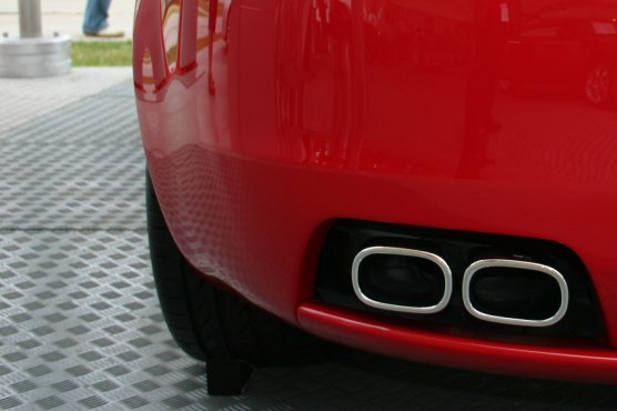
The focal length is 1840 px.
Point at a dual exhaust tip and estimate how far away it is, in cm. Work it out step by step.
Location: (477, 287)
Endpoints: (351, 273), (568, 300)
Size in pixels = √((568 - 351)² + (300 - 273)²) = 219 px
True size ≈ 19.1 cm
Distance from the camera = focal length × true size / size in pixels = 1840 × 19.1 / 219 = 160.5 cm
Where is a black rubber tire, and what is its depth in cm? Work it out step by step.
Location: (215, 309)
Endpoints: (147, 233), (302, 362)
Size in pixels = √((302 - 147)² + (362 - 233)²) = 202 px
True size ≈ 21.2 cm
Distance from the camera = focal length × true size / size in pixels = 1840 × 21.2 / 202 = 193.1 cm
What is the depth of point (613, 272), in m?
1.551
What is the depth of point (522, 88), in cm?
154.4
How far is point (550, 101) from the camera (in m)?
1.539
